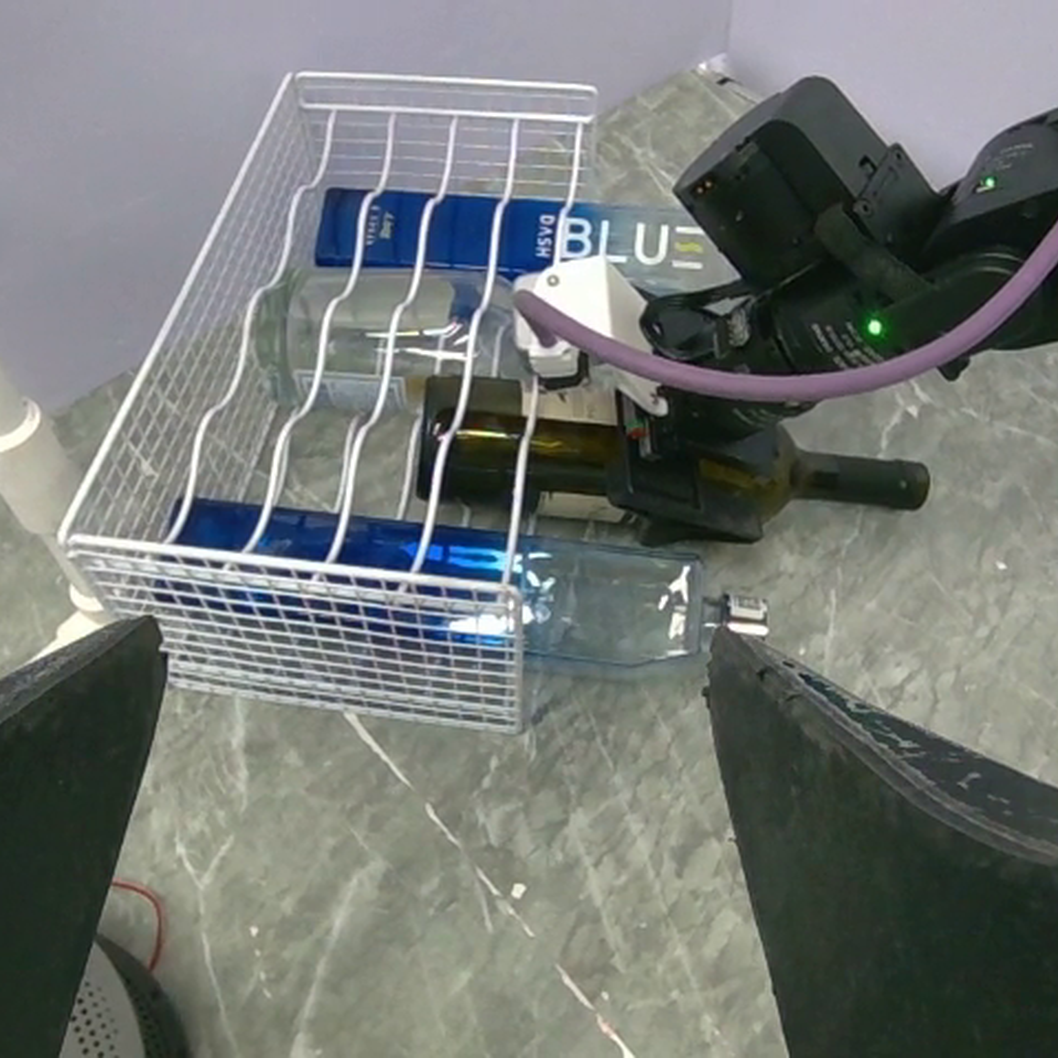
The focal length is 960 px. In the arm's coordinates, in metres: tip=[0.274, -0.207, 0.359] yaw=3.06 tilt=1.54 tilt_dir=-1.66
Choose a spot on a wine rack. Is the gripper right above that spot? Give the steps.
Wine rack: at (300, 629)
Where the gripper would land: (496, 1045)
Gap right in the image ~ -0.089 m
Gap up in the image ~ 0.163 m
Image right, in the arm's axes = (cos(yaw), sin(yaw)) = (cos(3.06), sin(3.06)) = (-0.997, 0.082)
Image up, in the arm's axes = (-sin(yaw), cos(yaw)) = (-0.082, -0.997)
Move = gap right * image right + gap up * image up = -0.089 * (-0.997, 0.082) + 0.163 * (-0.082, -0.997) = (0.075, -0.170) m
Goal = tip + move = (0.274, -0.207) + (0.075, -0.170) = (0.349, -0.377) m
Length of the move = sqrt(0.075**2 + (-0.170)**2) = 0.186 m
Lined up (within 0.02 m)? 0.186 >= 0.02, so no
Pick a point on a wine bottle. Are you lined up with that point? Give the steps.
Wine bottle: at (763, 481)
Where the gripper would land: (496, 1045)
Gap right in the image ~ 0.140 m
Gap up in the image ~ 0.238 m
Image right, in the arm's axes = (cos(yaw), sin(yaw)) = (cos(3.06), sin(3.06)) = (-0.997, 0.082)
Image up, in the arm's axes = (-sin(yaw), cos(yaw)) = (-0.082, -0.997)
Move = gap right * image right + gap up * image up = 0.140 * (-0.997, 0.082) + 0.238 * (-0.082, -0.997) = (-0.159, -0.226) m
Goal = tip + move = (0.274, -0.207) + (-0.159, -0.226) = (0.115, -0.433) m
Length of the move = sqrt((-0.159)**2 + (-0.226)**2) = 0.276 m
Lined up (within 0.02 m)? 0.276 >= 0.02, so no
